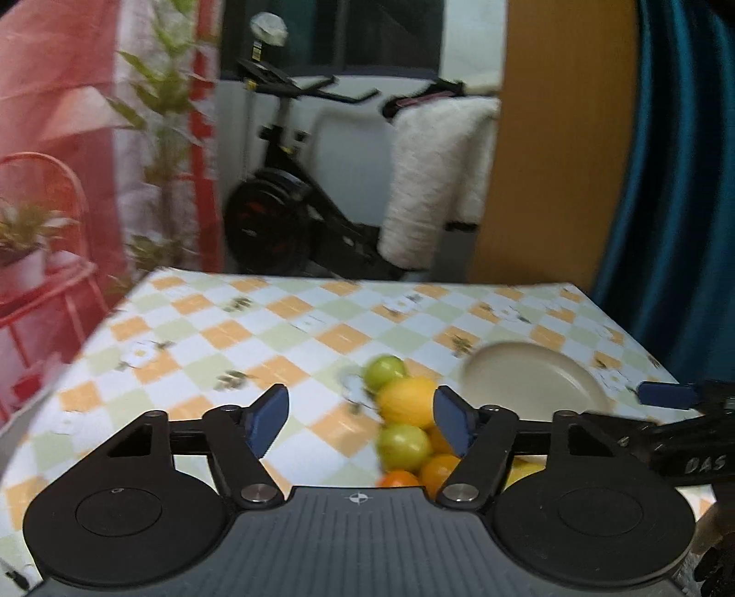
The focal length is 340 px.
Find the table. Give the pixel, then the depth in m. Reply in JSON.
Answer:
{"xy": [230, 331], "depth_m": 0.449}

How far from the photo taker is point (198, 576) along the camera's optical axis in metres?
0.03

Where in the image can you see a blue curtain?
(675, 184)

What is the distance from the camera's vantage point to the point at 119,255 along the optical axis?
79.9 centimetres

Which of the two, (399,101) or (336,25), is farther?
(336,25)

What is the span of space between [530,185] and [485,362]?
0.47 meters

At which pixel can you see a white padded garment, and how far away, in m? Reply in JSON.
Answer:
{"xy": [432, 179], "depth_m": 0.843}

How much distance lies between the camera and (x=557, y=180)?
615 mm

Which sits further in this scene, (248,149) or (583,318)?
(248,149)

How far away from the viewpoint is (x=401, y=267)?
0.98m

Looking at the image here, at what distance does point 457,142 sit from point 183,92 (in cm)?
81.9

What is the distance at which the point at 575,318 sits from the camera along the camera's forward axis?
54.6 centimetres

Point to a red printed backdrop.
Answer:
(55, 138)

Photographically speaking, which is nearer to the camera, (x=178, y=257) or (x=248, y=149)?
(x=178, y=257)

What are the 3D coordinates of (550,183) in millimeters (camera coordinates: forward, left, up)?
(626, -414, 276)

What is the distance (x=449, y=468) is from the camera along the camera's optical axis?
249mm

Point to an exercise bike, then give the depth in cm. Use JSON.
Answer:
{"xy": [285, 207], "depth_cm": 125.6}

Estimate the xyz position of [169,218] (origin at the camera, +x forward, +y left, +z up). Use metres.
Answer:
(0.931, 0.594, 0.290)

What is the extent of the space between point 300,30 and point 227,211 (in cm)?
102.6

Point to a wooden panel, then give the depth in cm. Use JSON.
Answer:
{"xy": [561, 138], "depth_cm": 56.9}

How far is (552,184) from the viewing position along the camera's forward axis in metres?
0.62

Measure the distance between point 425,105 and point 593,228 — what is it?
59.1 cm

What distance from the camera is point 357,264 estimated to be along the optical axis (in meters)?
1.27
